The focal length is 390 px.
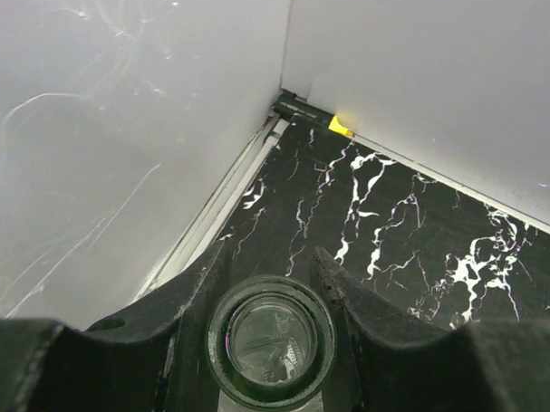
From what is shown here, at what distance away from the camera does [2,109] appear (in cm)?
15.2

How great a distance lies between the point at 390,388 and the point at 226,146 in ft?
1.250

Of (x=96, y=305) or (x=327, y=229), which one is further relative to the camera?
(x=327, y=229)

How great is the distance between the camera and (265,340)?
10.5cm

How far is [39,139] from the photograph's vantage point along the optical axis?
0.177 m

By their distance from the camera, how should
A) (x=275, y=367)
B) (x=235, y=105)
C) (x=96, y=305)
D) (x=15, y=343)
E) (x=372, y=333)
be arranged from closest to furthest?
(x=15, y=343) < (x=372, y=333) < (x=275, y=367) < (x=96, y=305) < (x=235, y=105)

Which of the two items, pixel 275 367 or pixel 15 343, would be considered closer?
pixel 15 343

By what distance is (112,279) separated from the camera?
320mm

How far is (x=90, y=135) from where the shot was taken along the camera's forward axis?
0.679 ft

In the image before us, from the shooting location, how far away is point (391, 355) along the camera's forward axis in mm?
48

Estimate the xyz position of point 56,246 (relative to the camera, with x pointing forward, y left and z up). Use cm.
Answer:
(22.8, 12.8, -2.4)

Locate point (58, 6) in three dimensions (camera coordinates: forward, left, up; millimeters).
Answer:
(153, 85, 78)

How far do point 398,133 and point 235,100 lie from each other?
20.2 centimetres

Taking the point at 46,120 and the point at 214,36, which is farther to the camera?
the point at 214,36

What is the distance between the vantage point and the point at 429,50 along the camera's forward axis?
1.190 feet

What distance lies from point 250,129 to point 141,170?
0.211 m

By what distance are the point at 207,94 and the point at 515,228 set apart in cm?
35.8

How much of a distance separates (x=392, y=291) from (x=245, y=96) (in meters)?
0.244

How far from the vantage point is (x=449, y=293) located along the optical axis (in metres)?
0.388

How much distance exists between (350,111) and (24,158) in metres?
0.369

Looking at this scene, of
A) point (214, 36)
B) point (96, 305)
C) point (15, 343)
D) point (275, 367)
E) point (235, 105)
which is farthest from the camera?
point (235, 105)

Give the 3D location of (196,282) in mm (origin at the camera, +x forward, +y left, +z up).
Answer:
(106, 21, -21)

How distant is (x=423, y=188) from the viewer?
44.1cm
